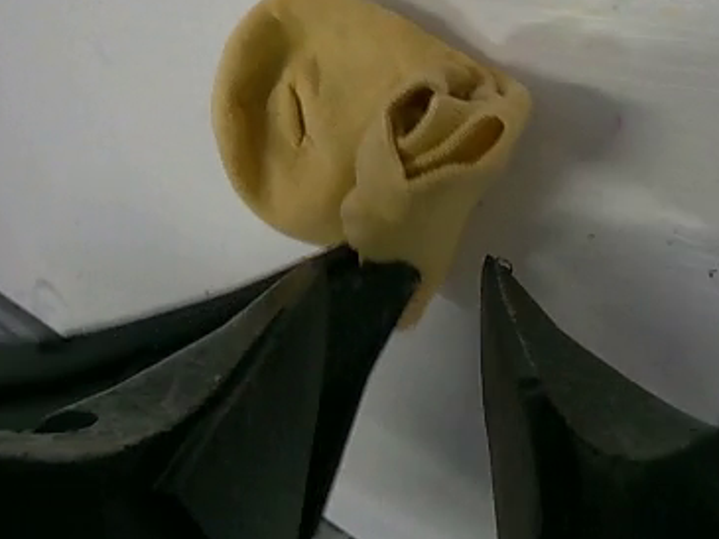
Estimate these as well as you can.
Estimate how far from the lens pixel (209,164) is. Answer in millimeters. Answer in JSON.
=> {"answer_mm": 295}
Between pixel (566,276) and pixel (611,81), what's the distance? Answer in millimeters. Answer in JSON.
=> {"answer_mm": 52}
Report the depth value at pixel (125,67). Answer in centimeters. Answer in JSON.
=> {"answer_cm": 31.6}
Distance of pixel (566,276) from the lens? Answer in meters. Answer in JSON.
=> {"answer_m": 0.190}
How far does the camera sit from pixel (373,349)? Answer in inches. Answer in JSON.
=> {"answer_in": 7.4}
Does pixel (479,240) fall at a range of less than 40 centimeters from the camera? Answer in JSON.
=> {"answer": true}
